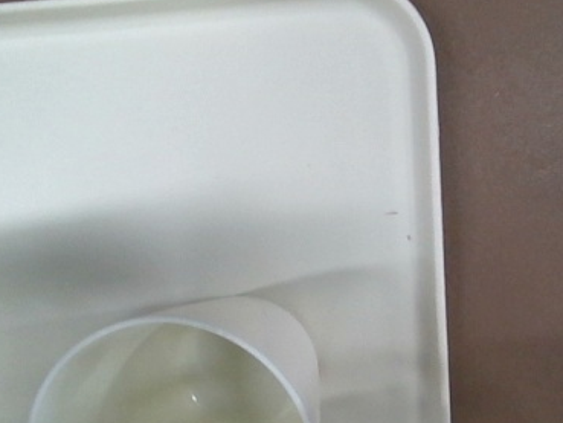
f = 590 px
Please report the distance between the lens and the spot at pixel 136,147. In metres, please. Return JSON.
=> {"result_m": 0.235}
What's the camera depth reading for the spot at pixel 380,148 in metres? Return JSON.
=> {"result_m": 0.218}
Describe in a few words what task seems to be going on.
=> Possibly handling a cup
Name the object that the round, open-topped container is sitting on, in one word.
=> Tray
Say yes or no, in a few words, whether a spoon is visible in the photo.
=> No, there is no spoon
What's the distance to the spot at pixel 260,254 from the camera position in metres? Return JSON.
=> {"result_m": 0.228}
Is distance camera to the tray at 241,110 smaller than 0.3 m? Return JSON.
=> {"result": true}
